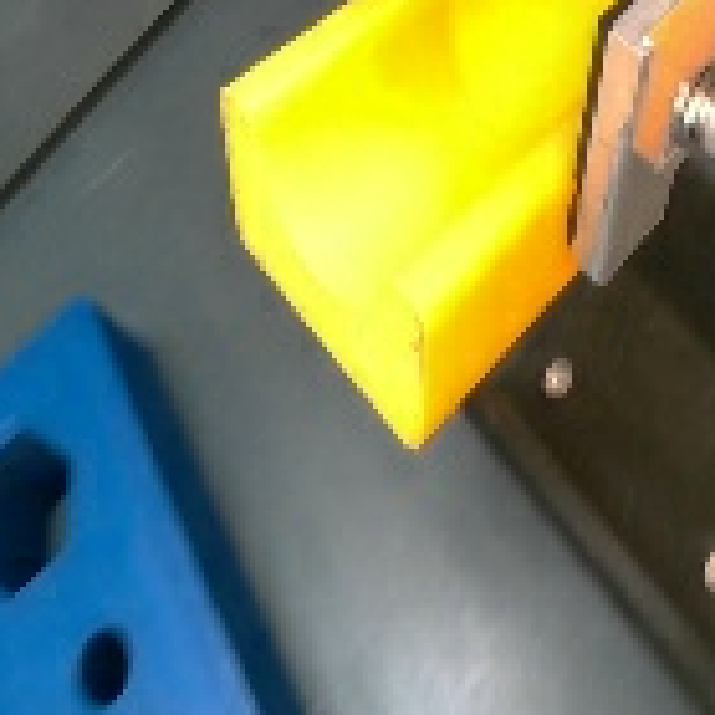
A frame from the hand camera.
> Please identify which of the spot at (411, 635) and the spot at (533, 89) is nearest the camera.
spot at (533, 89)
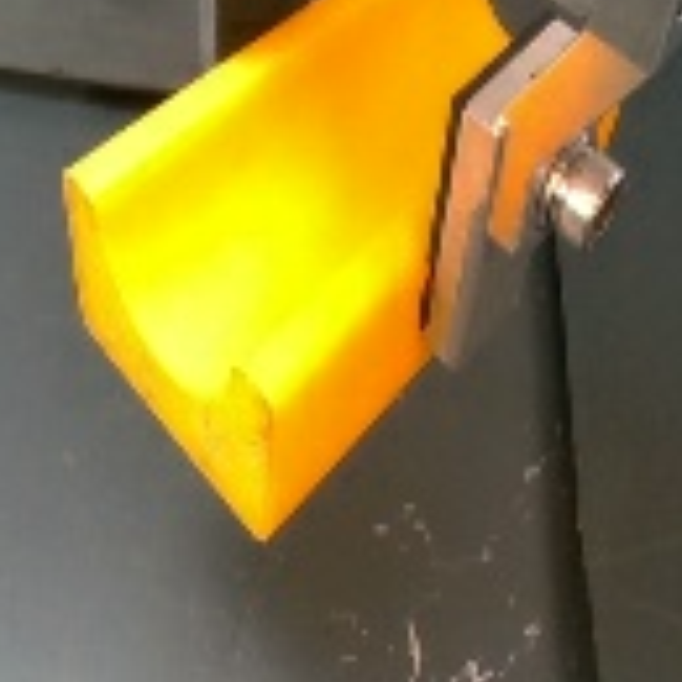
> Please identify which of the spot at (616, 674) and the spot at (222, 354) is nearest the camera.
spot at (222, 354)
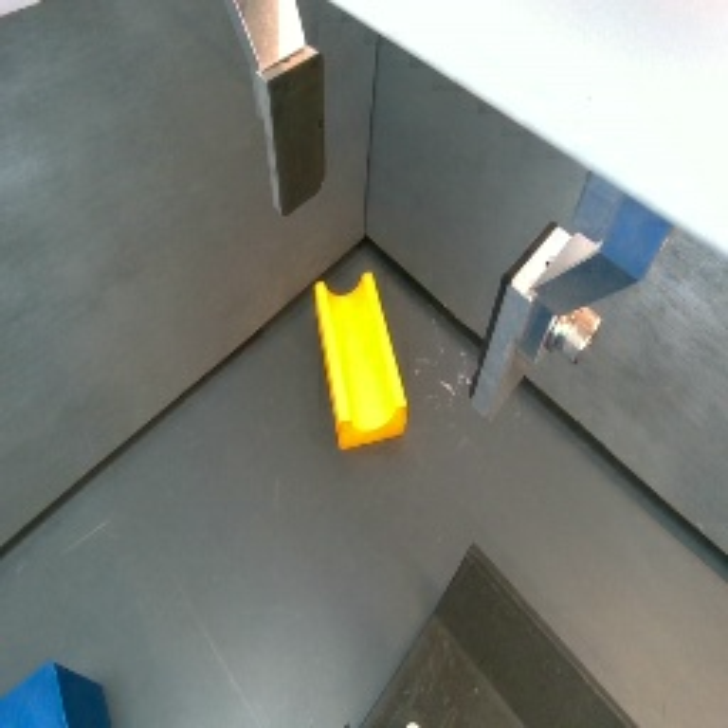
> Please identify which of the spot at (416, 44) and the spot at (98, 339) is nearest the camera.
spot at (416, 44)
